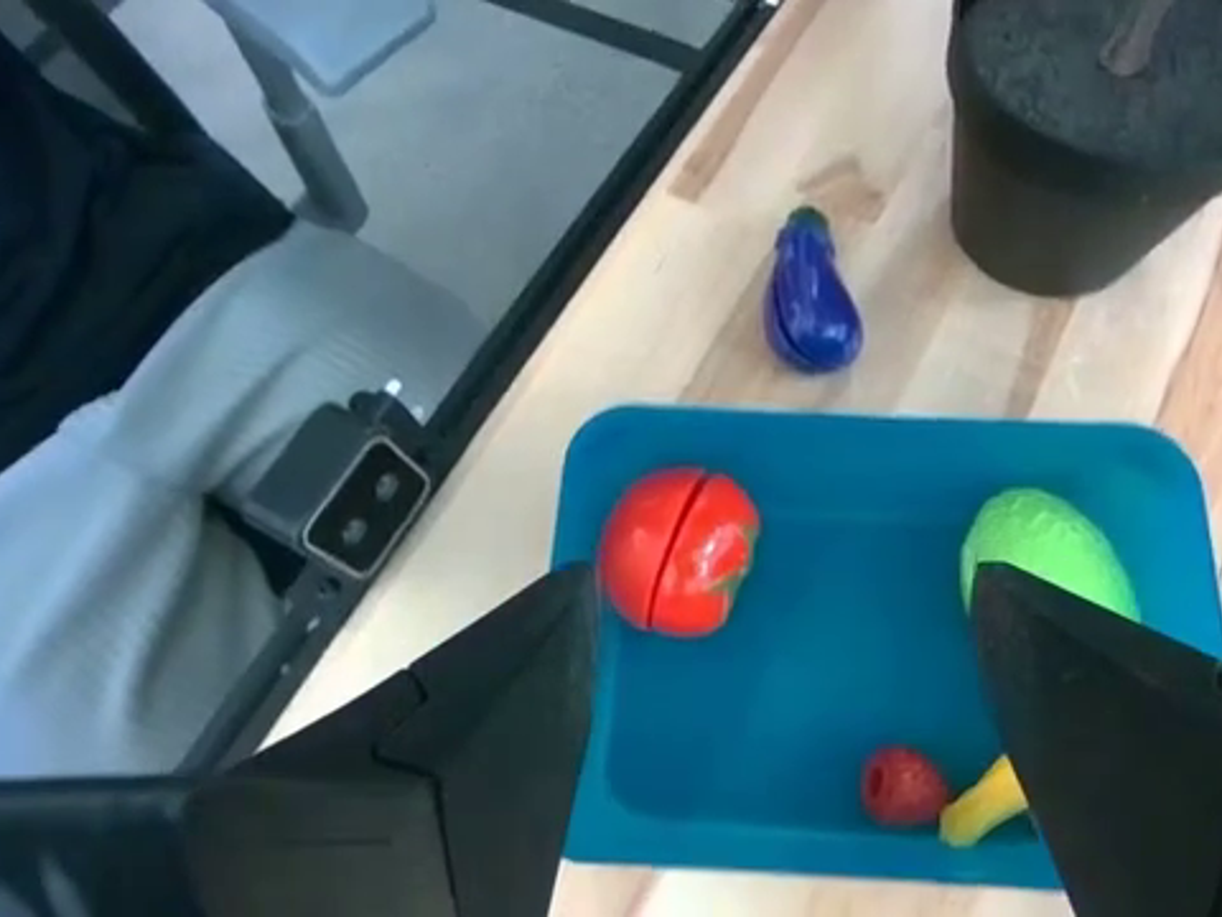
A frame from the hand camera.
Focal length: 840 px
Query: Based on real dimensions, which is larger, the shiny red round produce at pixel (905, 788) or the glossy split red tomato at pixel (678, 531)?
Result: The glossy split red tomato
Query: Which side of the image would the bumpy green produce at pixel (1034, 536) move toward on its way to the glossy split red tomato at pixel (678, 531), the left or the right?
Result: Left
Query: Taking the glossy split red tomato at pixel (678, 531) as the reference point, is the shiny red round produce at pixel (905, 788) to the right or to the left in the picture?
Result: Right
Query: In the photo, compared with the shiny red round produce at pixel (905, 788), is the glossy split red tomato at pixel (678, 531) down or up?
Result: Up
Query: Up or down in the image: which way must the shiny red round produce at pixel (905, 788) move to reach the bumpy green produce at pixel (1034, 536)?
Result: Up
